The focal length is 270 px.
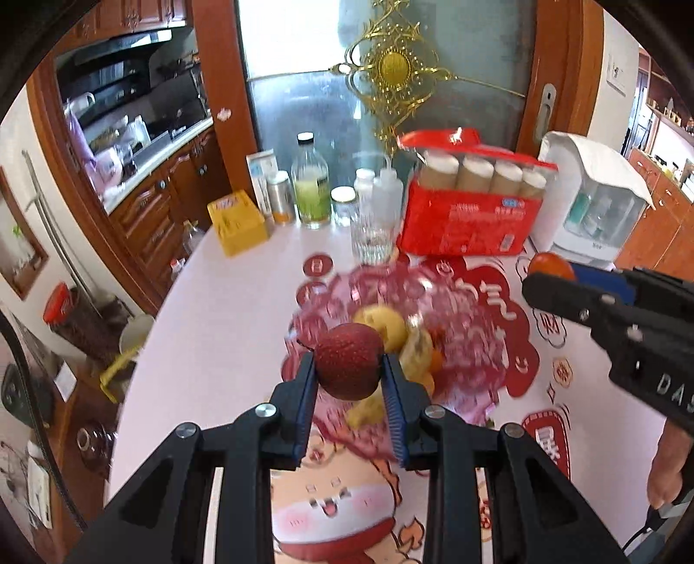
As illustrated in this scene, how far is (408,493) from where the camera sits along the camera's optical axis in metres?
0.255

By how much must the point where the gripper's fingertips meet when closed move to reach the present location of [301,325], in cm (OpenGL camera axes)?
(-5.6, -0.6, -21.1)

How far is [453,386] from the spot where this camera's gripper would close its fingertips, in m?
0.252

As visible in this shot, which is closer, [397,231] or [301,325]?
[301,325]

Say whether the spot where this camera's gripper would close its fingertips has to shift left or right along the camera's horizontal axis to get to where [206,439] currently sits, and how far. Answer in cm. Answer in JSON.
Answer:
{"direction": "left", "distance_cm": 4.4}

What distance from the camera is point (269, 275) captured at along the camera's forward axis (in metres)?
0.484

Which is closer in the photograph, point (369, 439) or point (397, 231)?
point (369, 439)

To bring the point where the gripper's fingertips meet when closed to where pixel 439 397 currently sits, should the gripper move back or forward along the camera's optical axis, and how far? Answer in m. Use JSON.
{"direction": "forward", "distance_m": 0.188}

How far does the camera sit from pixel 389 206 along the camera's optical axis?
0.488m

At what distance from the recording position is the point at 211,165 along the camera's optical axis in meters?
1.584

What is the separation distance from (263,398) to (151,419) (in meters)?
0.206

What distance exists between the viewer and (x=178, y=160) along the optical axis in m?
1.229

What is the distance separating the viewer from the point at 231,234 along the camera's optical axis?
49.3 cm

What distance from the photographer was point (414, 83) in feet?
1.293

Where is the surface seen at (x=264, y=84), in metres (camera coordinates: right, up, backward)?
(-0.170, 0.442, -0.416)

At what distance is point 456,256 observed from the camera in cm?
50.1

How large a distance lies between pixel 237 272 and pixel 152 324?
1020 millimetres

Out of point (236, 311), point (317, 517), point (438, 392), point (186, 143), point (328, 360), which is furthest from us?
point (186, 143)

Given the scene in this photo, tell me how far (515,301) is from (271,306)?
1.457 feet

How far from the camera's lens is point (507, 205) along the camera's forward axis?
0.390 metres

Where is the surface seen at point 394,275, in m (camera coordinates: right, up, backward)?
(0.074, 0.028, -0.395)

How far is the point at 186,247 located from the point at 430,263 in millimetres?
1493

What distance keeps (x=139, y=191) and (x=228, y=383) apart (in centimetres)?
123.7

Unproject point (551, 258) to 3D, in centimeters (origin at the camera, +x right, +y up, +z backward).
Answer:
(11.0, 1.9, -11.0)

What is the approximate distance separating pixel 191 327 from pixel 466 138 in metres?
0.569

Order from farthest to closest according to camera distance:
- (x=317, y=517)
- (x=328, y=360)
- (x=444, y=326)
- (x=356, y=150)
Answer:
(x=356, y=150) > (x=444, y=326) > (x=317, y=517) > (x=328, y=360)

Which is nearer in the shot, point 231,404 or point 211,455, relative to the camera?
point 211,455
